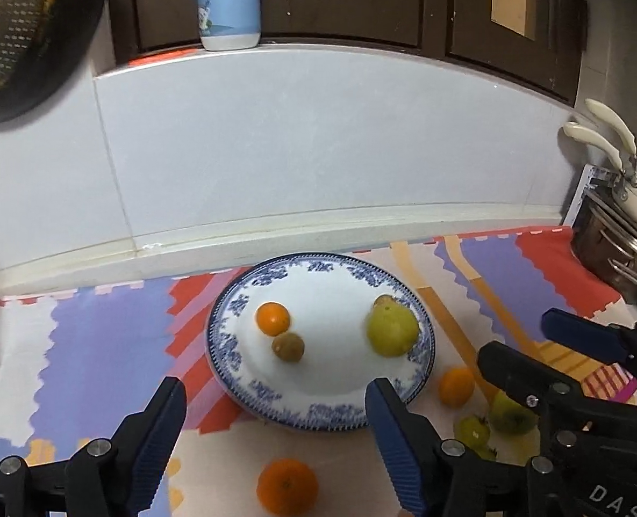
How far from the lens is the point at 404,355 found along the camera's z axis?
0.292 m

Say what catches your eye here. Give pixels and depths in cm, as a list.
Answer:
- yellow-green pear (393, 328): 27.6 cm
- blue-and-white plate (323, 411): 24.0 cm
- brown kiwi (288, 347): 27.5 cm

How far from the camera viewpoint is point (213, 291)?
349 mm

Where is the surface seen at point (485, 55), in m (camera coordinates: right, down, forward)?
(0.256, -0.307, 0.377)

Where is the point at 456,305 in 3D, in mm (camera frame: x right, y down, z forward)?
(163, 51, 363)

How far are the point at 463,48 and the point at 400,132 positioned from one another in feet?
0.638

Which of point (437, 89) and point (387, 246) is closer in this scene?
point (437, 89)

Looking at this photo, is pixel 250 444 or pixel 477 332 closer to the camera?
pixel 250 444

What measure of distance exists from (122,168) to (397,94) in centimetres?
29.8

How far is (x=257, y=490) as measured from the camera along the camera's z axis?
0.174m

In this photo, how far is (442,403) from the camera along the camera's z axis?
25.8 cm

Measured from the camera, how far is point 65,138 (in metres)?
0.239

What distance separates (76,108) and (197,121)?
0.408 ft

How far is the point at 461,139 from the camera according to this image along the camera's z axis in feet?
1.250

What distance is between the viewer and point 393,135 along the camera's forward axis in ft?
1.166

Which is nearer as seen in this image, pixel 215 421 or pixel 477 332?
pixel 215 421

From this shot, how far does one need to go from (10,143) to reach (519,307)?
616 millimetres

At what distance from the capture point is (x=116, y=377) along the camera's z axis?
0.251m
